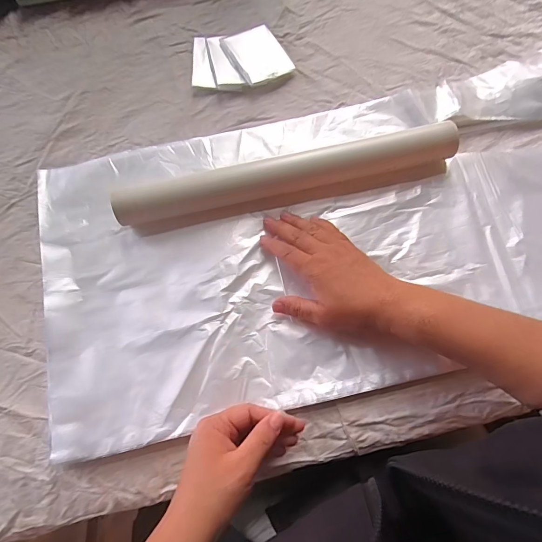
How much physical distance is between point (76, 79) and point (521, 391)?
1.938 ft

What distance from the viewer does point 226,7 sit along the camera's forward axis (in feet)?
1.603

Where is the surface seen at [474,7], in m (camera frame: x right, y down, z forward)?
(0.274, -0.355, 0.480)

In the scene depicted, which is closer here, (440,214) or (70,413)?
(70,413)

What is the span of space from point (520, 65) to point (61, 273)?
0.564 m

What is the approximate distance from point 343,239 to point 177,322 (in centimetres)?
18.5

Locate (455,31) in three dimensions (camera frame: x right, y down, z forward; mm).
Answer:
(242, -314, 468)

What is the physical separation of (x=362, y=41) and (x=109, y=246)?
412 mm

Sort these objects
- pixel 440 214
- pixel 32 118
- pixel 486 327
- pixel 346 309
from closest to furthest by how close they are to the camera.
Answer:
pixel 486 327
pixel 346 309
pixel 440 214
pixel 32 118

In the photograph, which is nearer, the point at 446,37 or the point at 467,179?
the point at 467,179

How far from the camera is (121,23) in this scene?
0.491 metres

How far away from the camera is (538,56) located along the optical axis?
42.3 centimetres

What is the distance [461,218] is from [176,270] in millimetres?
307

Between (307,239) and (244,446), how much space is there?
7.55 inches

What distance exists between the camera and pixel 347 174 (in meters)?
0.399

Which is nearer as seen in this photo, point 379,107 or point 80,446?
point 80,446

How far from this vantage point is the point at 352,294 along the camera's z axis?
311 mm

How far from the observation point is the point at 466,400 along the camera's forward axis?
33.5 centimetres

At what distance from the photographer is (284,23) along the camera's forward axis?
482 millimetres

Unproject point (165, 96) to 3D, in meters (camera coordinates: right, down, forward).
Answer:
(-0.136, -0.224, 0.457)

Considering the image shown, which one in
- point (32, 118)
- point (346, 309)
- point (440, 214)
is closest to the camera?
point (346, 309)

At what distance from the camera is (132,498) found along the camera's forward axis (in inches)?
12.83

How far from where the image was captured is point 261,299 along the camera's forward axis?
0.361 m
